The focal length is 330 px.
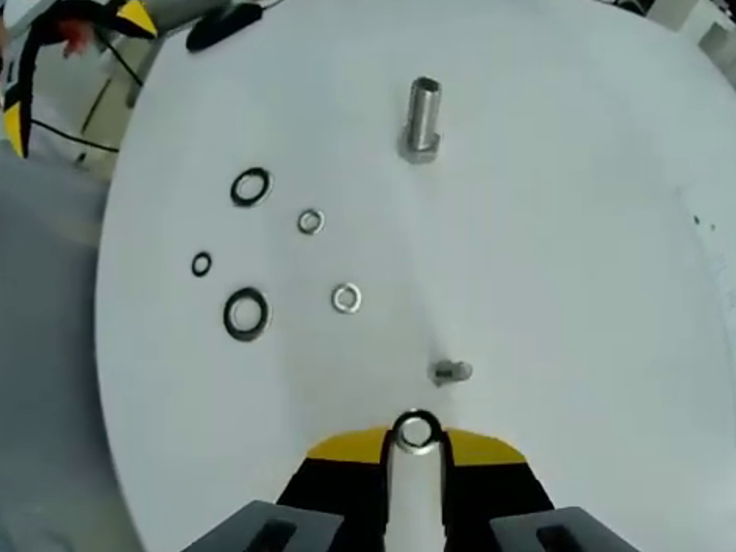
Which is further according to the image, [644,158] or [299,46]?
[299,46]

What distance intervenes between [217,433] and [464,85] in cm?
34.4

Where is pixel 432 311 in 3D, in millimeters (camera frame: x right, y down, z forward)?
(39, 22, 201)

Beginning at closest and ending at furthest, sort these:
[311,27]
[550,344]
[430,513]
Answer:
[430,513], [550,344], [311,27]

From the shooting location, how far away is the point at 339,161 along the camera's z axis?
0.785ft

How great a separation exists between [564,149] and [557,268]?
4.57 inches

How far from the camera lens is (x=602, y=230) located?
0.212 metres

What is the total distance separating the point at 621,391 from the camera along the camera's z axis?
0.572ft

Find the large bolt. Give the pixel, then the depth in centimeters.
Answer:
[424,118], 19.6 centimeters

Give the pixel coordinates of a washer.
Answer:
(421, 432)

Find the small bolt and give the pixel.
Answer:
[450, 371]

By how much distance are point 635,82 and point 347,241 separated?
43.3 cm

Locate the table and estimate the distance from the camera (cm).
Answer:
(596, 218), 21.5 cm

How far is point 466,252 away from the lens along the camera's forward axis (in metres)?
0.212

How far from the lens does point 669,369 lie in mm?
174

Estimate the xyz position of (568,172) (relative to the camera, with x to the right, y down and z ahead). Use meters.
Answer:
(0.162, -0.087, 0.228)

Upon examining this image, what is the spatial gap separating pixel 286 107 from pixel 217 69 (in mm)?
134

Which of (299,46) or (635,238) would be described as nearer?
(635,238)

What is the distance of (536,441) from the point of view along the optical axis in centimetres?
17.1

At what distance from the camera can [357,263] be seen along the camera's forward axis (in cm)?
21.4

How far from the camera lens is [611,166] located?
0.230 metres
